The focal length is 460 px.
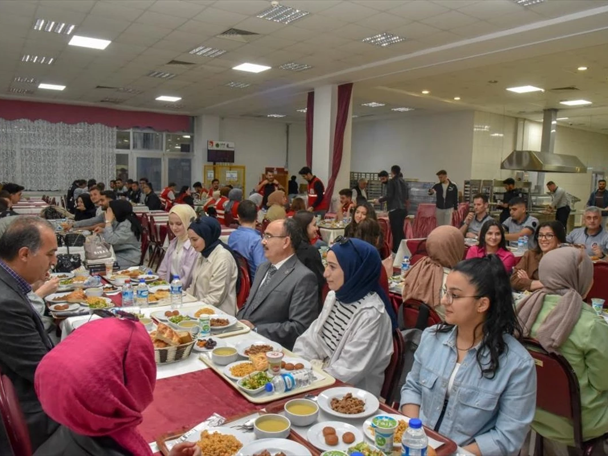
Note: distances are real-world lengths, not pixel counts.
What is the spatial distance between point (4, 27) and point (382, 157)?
11.7 m

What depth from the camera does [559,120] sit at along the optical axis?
15.1m

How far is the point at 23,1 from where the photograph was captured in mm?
5494

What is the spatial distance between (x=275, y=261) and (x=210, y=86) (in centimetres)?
856

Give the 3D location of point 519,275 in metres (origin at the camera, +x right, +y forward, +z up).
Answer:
(1.85, 4.02, -0.40)

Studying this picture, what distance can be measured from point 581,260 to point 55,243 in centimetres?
263

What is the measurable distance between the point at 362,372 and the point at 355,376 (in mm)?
39

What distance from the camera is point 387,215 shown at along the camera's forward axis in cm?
978

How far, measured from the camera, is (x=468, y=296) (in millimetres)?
1831

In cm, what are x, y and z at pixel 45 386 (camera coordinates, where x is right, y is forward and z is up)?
(-60, 106, -37)

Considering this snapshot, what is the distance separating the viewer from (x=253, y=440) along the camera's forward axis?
1545mm

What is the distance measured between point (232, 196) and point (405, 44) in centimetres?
397

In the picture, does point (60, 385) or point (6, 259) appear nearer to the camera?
point (60, 385)

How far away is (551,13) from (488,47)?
127 centimetres

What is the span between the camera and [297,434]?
1.59 metres

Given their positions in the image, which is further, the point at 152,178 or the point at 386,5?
the point at 152,178

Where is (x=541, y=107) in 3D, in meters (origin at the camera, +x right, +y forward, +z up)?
(6.37, 12.57, 3.23)

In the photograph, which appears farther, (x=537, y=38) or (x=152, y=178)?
(x=152, y=178)

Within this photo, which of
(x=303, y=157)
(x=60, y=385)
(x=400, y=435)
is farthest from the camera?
(x=303, y=157)

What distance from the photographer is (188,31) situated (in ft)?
21.7

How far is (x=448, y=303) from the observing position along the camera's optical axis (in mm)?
1862

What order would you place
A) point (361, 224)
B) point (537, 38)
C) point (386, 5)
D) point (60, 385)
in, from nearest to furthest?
point (60, 385)
point (361, 224)
point (386, 5)
point (537, 38)

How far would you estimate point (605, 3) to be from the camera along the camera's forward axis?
5.35 metres
